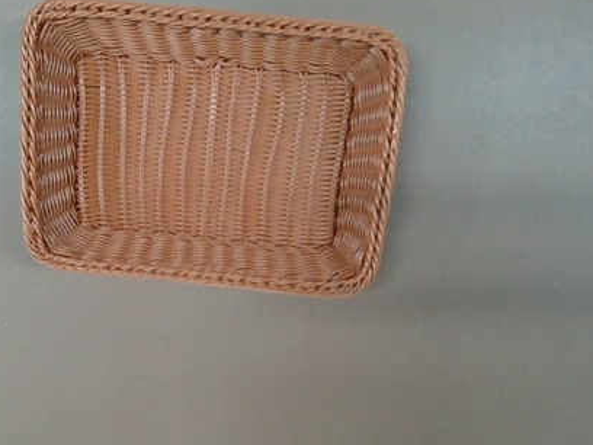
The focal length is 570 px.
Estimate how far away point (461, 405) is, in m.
0.64
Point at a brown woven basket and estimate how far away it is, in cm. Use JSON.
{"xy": [214, 147], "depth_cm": 57.6}
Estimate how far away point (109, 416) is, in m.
0.66
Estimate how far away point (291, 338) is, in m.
0.62
